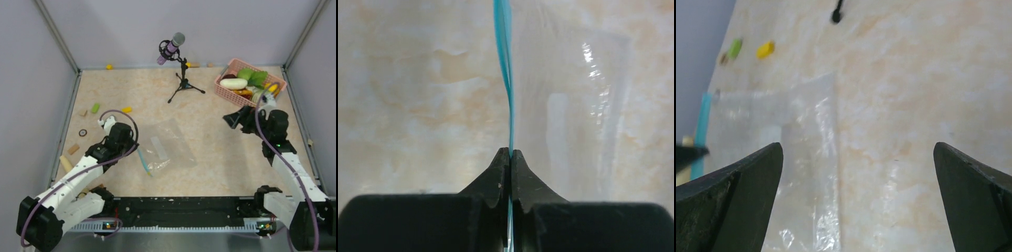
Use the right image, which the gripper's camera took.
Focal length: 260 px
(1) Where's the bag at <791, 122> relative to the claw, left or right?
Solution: I'd say left.
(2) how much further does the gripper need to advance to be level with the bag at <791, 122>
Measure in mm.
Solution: Looks like 204mm.
